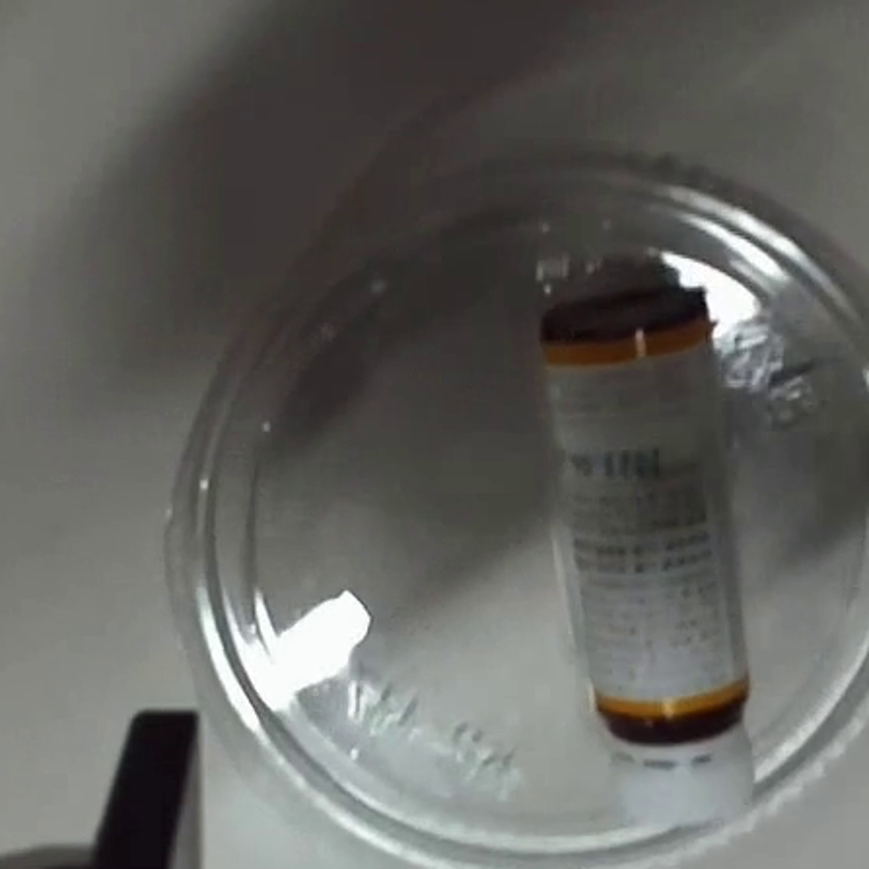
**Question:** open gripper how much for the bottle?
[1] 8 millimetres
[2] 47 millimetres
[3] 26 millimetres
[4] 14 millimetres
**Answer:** [3] 26 millimetres

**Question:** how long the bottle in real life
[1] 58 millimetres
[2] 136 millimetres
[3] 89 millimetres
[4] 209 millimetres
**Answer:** [3] 89 millimetres

